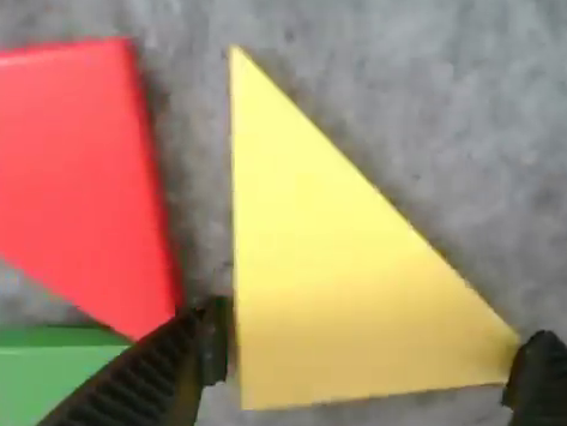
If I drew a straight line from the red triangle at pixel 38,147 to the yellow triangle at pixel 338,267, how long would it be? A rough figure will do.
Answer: 2 inches
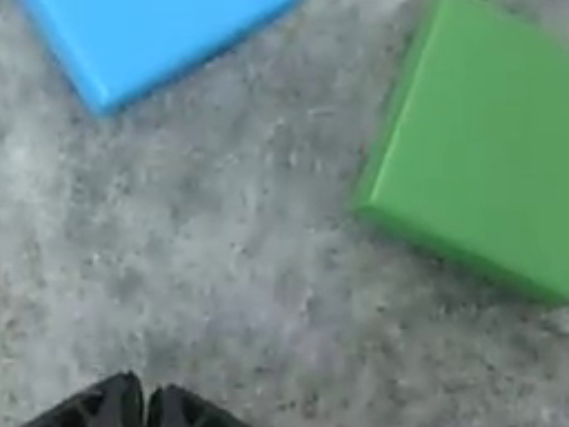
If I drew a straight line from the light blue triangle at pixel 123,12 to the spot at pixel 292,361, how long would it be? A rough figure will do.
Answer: 2 inches
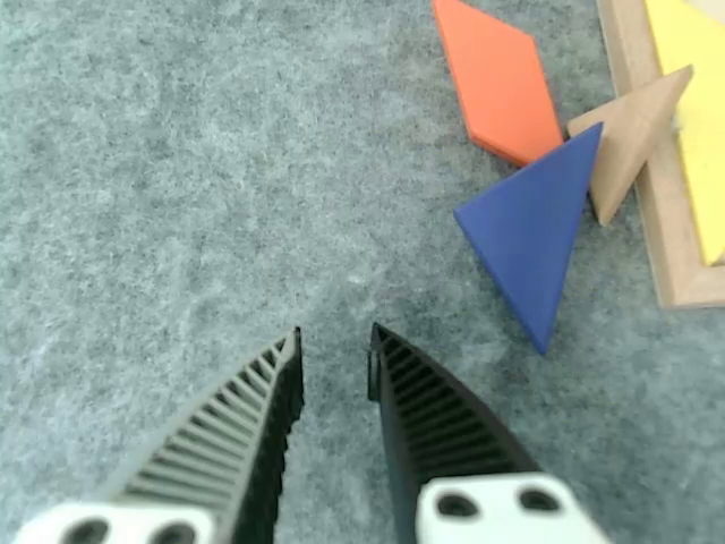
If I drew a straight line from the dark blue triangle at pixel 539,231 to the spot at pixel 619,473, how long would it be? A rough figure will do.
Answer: 3 inches
